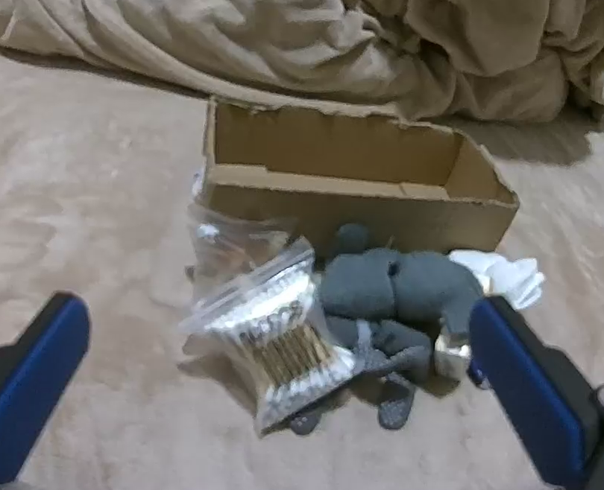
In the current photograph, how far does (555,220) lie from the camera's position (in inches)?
18.45

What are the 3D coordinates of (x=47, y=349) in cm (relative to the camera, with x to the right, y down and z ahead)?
(-5.4, 2.5, 8.7)

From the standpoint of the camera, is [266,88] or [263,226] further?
[266,88]

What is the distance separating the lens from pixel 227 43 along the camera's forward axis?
1.595 ft

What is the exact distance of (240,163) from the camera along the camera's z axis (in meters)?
0.413

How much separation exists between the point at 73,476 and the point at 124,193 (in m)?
0.235

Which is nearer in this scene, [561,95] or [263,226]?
[263,226]

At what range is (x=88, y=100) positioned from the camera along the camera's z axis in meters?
0.462

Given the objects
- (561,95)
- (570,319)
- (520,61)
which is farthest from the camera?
(561,95)

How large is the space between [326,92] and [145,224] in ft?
0.982

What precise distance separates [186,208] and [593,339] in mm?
376

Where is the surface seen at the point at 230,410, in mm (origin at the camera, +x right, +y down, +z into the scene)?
(-41, 102, 263)

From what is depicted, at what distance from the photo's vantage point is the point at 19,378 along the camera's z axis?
0.246ft

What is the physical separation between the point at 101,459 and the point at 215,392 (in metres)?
0.082

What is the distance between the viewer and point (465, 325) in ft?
0.882

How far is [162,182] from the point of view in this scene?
1.263ft

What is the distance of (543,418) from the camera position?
80mm

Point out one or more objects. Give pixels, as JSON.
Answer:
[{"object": "empty cardboard box", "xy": [358, 181]}]
